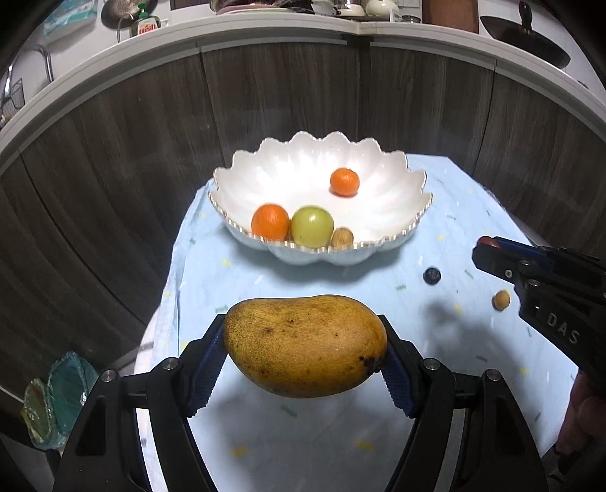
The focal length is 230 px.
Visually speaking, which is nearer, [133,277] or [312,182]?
[312,182]

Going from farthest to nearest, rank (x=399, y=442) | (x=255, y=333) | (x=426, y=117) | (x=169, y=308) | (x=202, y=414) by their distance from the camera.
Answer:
(x=426, y=117)
(x=169, y=308)
(x=202, y=414)
(x=399, y=442)
(x=255, y=333)

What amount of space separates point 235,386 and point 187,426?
0.465 ft

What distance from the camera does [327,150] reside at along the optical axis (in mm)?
370

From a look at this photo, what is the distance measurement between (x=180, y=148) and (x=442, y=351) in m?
0.520

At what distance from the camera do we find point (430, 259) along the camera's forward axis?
257mm

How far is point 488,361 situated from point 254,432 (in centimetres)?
23.0

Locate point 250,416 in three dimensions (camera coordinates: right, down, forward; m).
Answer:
(-0.041, 0.131, 0.157)

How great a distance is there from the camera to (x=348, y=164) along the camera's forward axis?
36.7cm

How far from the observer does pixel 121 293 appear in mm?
452

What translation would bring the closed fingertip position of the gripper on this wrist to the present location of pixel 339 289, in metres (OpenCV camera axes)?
(0.041, -0.002, 0.109)

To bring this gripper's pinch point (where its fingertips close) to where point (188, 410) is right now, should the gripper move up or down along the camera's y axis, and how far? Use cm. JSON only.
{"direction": "down", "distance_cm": 1.6}

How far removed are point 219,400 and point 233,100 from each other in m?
0.499

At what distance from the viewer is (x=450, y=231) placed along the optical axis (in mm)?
286

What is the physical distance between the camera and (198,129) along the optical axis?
1.240 feet

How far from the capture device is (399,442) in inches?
5.14

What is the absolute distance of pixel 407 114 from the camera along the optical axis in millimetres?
479

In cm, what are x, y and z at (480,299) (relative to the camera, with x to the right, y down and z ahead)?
(21.1, 4.9, 21.0)

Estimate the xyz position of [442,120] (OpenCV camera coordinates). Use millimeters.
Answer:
(341, -330, 413)

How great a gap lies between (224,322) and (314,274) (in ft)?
0.519

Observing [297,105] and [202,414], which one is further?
[297,105]

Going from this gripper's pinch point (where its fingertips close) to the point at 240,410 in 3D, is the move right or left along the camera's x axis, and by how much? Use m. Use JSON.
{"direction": "left", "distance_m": 0.050}

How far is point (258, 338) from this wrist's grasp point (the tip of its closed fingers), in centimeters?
4.5

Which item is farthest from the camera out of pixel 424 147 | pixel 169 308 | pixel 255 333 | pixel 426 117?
pixel 424 147

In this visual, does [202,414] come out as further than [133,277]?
No

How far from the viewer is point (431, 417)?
47 mm

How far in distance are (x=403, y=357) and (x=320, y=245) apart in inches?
7.14
